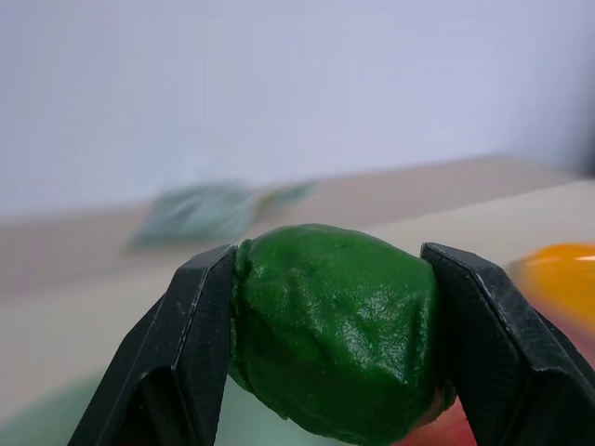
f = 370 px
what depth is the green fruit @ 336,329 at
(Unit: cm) Depth: 7.3 cm.
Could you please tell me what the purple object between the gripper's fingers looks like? It's actually green, with a bumpy, shiny surface.
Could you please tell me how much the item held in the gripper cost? Sorry, the photo can't show its price.
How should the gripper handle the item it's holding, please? Grip gently but securely to avoid damaging it.
